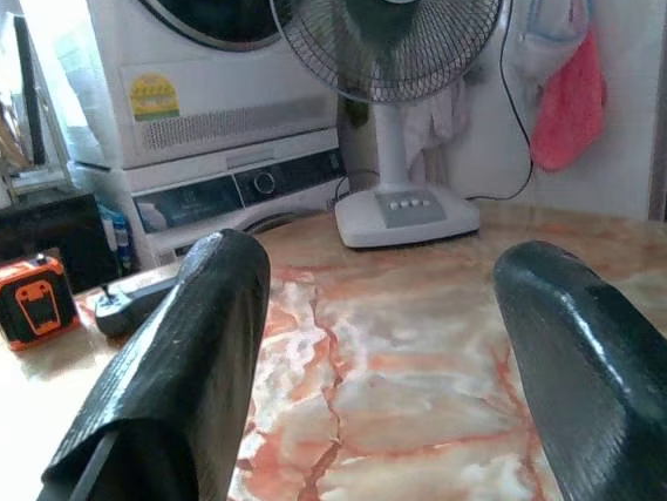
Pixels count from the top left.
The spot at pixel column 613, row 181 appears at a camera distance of 889 millimetres.
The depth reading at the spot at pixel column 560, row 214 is 812 millimetres.
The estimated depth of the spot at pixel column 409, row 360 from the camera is 470 millimetres.
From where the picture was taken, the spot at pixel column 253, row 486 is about 354 millimetres away.
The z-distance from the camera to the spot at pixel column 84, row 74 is 948 millimetres.
